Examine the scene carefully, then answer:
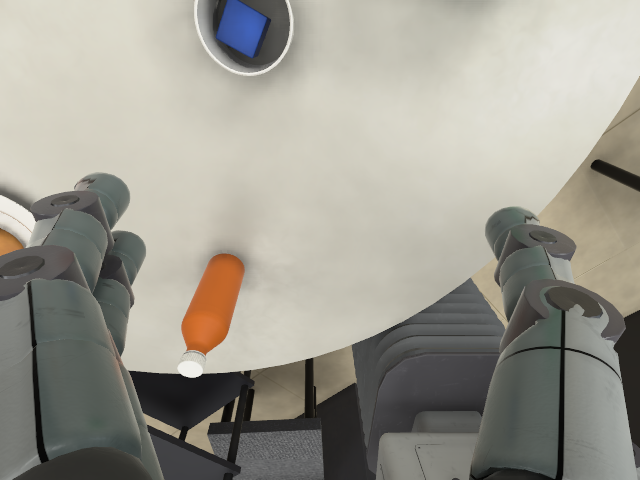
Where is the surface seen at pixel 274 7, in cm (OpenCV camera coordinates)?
(-5.5, -28.2, 41.1)

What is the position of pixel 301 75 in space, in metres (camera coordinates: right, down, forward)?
(-0.025, -0.221, 0.456)

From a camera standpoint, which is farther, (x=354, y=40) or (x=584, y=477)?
(x=354, y=40)

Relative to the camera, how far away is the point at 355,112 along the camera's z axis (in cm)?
48.2

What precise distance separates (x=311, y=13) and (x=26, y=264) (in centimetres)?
45.6

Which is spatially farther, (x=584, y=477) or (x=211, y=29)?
(x=211, y=29)

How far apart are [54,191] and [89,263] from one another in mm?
585

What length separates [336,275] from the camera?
630mm

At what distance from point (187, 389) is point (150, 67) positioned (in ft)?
3.88

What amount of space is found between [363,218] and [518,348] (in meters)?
0.50

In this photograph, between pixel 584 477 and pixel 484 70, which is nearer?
pixel 584 477

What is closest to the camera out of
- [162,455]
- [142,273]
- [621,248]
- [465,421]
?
[142,273]

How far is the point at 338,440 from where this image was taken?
1789 millimetres

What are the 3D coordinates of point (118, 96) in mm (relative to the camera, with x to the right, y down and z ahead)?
(-275, -196, 463)

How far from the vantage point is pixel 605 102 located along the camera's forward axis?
0.48 m

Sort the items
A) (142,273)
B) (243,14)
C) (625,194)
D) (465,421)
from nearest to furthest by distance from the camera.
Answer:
(243,14) < (142,273) < (465,421) < (625,194)

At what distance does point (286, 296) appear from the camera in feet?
2.14

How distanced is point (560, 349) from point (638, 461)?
0.22 m

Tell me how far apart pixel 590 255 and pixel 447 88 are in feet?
5.03

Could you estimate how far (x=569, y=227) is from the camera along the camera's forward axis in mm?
1465

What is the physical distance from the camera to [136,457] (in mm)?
44

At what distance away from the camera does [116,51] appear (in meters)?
0.44

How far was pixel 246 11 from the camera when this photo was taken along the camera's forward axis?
374 mm
